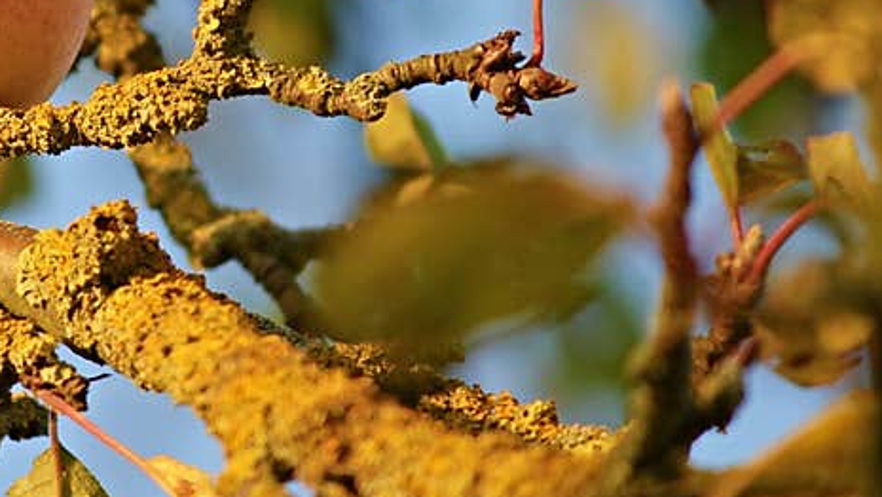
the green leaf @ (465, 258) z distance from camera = 43.7 cm.
